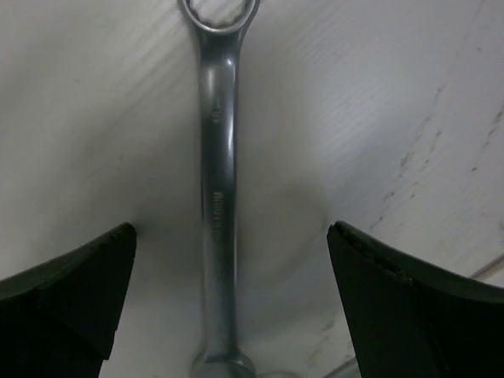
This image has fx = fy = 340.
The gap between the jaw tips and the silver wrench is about seven centimetres.
